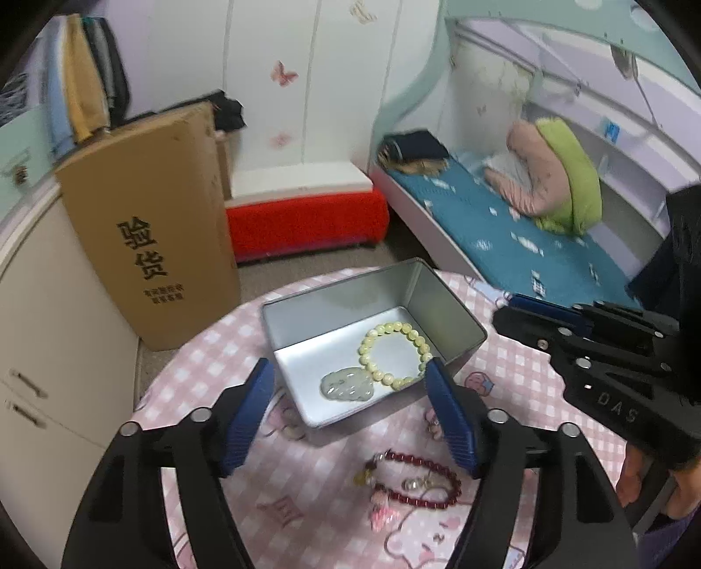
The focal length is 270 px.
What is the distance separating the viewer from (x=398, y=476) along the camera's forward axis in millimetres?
170

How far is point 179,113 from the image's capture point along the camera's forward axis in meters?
0.484

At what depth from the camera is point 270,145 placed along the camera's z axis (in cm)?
118.9

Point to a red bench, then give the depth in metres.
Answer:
[302,219], 1.177 metres

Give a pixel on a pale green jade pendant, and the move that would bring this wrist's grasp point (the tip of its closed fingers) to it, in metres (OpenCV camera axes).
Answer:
(346, 385), offset (-0.004, 0.040, 0.081)

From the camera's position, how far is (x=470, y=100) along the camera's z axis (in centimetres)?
125.2

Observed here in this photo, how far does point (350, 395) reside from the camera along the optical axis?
209 mm

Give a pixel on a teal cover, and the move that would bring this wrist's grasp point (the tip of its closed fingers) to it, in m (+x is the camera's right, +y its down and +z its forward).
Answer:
[504,232], offset (0.646, -0.294, 0.870)

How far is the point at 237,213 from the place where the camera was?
1.026m

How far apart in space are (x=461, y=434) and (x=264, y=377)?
77 millimetres

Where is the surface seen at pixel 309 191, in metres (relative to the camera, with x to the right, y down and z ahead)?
(-0.187, -0.456, 1.136)

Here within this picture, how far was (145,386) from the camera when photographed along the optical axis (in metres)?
0.802

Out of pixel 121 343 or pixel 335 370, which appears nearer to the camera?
pixel 335 370

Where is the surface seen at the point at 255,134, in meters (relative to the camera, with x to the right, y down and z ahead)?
(-0.479, -0.792, 1.116)

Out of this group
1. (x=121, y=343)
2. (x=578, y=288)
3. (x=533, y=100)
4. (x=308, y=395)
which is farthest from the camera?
(x=533, y=100)

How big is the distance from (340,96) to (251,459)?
4.795ft

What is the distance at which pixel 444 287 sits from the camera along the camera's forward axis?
0.706 ft

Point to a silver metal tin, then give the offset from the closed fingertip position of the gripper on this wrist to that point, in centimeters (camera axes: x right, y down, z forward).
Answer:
(456,315), offset (8.5, -1.7, 8.0)

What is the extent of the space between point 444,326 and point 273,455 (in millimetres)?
178

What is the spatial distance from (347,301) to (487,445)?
174 mm

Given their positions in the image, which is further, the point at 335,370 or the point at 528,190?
the point at 528,190

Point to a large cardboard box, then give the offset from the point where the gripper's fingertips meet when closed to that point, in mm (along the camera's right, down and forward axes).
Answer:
(149, 228), offset (-554, -214, 444)

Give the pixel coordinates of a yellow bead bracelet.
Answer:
(394, 350)
